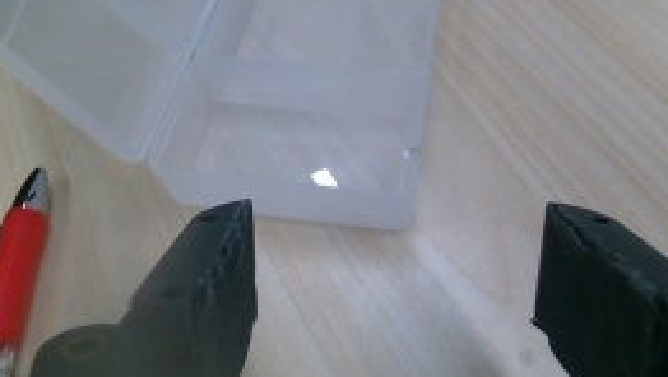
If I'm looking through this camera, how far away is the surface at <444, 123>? 17.5 cm
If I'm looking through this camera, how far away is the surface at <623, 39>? 18.8 cm
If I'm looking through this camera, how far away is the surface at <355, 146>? 17.3 cm
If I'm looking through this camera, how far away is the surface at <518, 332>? 13.6 cm
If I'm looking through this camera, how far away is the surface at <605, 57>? 18.4 cm
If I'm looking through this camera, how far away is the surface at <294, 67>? 19.4 cm
